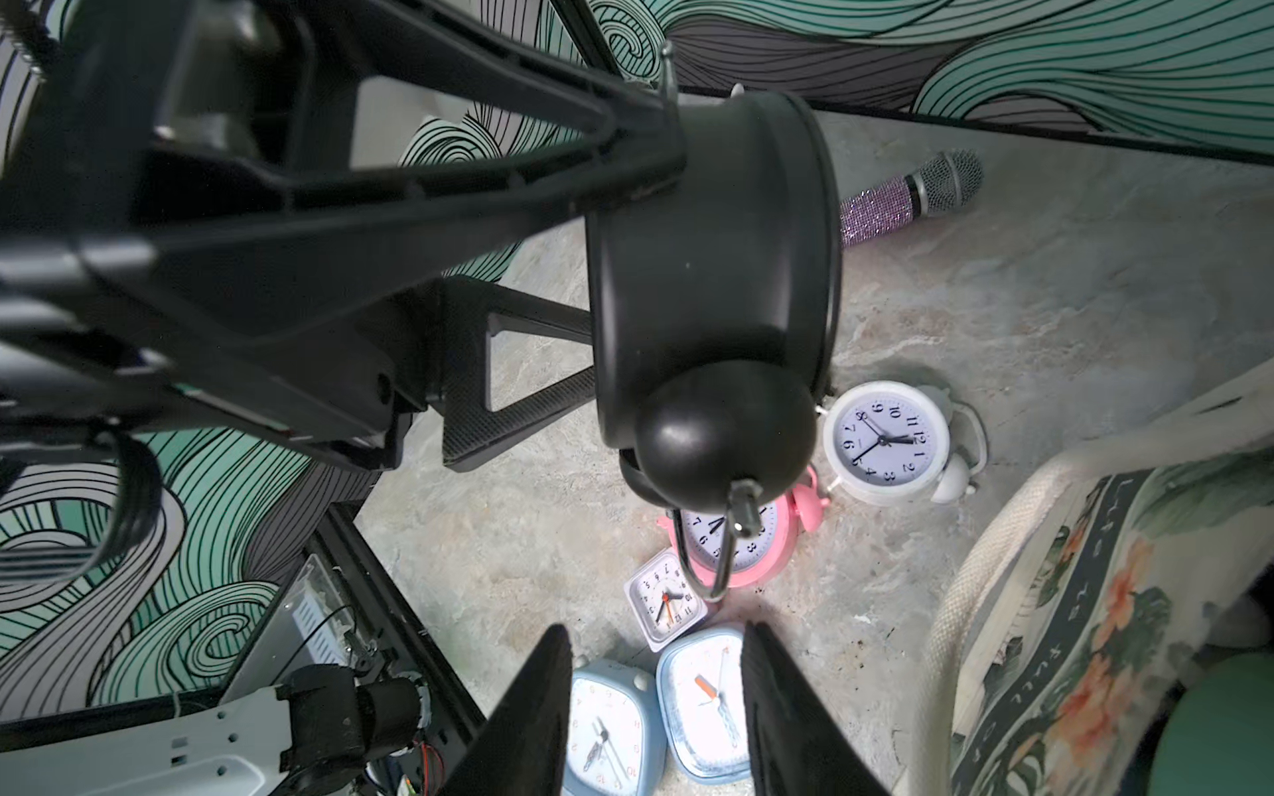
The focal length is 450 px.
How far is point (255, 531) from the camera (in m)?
0.594
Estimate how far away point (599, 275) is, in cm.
8.7
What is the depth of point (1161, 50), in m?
0.325
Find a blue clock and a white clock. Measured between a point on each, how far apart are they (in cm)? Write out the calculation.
Blue clock: at (617, 747), depth ~ 35.7 cm
White clock: at (886, 424), depth ~ 35.2 cm
Gap in the image plane ~ 32.1 cm
Depth gap = 35.7 - 35.2 = 0.5 cm
Straight-line distance = sqrt(gap in the image plane**2 + depth gap**2) = sqrt(32.1**2 + 0.5**2) = 32.1 cm
